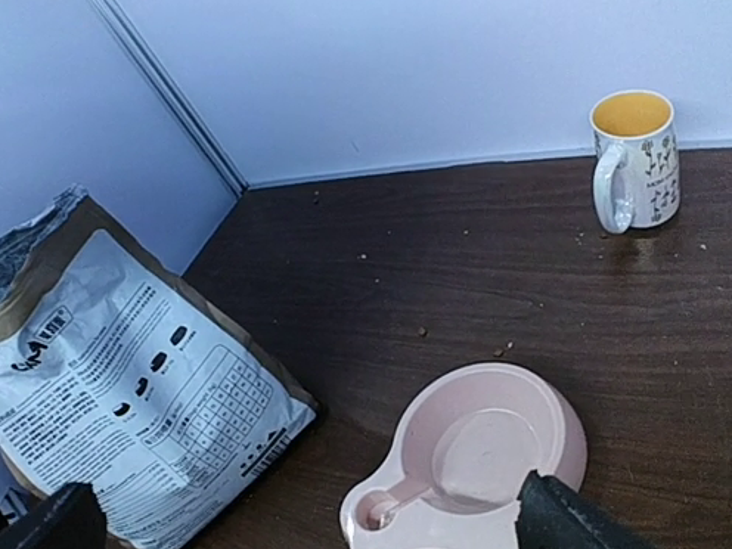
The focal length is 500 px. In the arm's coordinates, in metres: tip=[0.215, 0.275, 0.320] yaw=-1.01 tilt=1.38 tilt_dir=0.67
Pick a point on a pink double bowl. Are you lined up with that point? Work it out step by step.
Pink double bowl: pixel (428, 526)
Going straight down, the gripper lands: below the picture
Offset right in the picture ~ -0.047 m
Offset up in the picture ~ 0.093 m
Picture right, in the arm's axes = (cos(yaw), sin(yaw)) = (cos(-1.01), sin(-1.01)) = (0.532, -0.847)
Picture up, in the arm's axes = (-sin(yaw), cos(yaw)) = (0.847, 0.532)
Move = offset right * picture right + offset up * picture up = -0.047 * (0.532, -0.847) + 0.093 * (0.847, 0.532) = (0.054, 0.089) m
Target = tip + move = (0.215, 0.275) + (0.054, 0.089) = (0.269, 0.364) m
Length of the move = sqrt(0.054**2 + 0.089**2) = 0.104 m
Lined up (within 0.02 m)? 0.104 >= 0.02, so no
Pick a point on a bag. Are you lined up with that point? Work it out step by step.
Bag: pixel (106, 378)
Going straight down, the gripper lands: below the picture
Offset right in the picture ~ -0.233 m
Offset up in the picture ~ 0.191 m
Picture right, in the arm's axes = (cos(yaw), sin(yaw)) = (cos(-1.01), sin(-1.01)) = (0.532, -0.847)
Picture up, in the arm's axes = (-sin(yaw), cos(yaw)) = (0.847, 0.532)
Move = offset right * picture right + offset up * picture up = -0.233 * (0.532, -0.847) + 0.191 * (0.847, 0.532) = (0.038, 0.299) m
Target = tip + move = (0.215, 0.275) + (0.038, 0.299) = (0.253, 0.574) m
Length of the move = sqrt(0.038**2 + 0.299**2) = 0.301 m
Lined up (within 0.02 m)? 0.301 >= 0.02, so no
